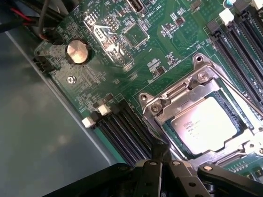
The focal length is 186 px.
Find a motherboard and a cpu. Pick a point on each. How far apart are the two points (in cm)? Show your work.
Motherboard: pixel (132, 49), depth ≈ 15.7 cm
Cpu: pixel (207, 124), depth ≈ 15.2 cm
Gap in the image plane ≈ 8.8 cm
Depth gap = 15.7 - 15.2 = 0.5 cm
Distance = sqrt(gap in the image plane^2 + depth gap^2) = sqrt(8.8^2 + 0.5^2) = 8.8 cm
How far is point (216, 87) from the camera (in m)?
0.143
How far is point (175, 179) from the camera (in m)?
0.091
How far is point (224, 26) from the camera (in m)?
0.128
